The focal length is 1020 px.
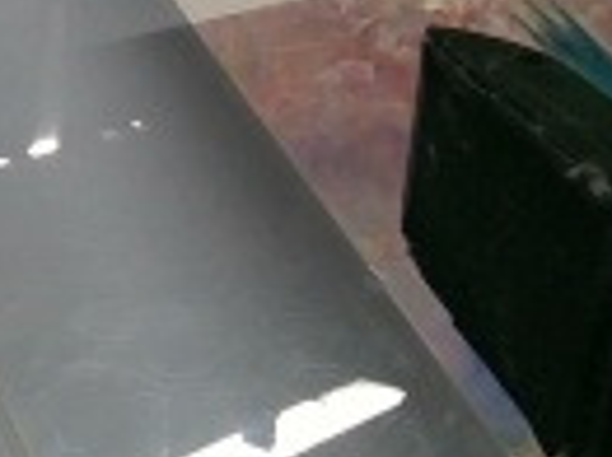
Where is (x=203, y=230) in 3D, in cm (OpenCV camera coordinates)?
(-1.9, 0.0, 18.7)

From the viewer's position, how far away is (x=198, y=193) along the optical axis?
192mm

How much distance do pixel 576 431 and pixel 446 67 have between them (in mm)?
34

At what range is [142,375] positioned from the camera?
0.171 meters

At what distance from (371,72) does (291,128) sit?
2.5 centimetres

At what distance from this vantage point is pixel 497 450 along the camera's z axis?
0.547 ft

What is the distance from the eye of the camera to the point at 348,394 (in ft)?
0.557

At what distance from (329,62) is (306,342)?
0.189 feet

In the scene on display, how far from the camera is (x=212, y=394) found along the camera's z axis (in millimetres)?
170

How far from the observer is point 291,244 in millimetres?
185

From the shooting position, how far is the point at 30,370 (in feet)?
0.561

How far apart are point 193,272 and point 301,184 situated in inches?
1.06

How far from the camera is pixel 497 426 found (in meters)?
0.169

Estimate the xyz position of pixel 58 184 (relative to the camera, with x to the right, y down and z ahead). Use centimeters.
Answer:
(-4.8, -0.8, 19.4)

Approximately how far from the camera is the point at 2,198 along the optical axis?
0.189m

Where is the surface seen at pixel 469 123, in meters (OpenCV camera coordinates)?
(0.014, -0.010, 0.098)

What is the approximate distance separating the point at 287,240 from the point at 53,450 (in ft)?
0.179

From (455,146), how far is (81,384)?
0.092m
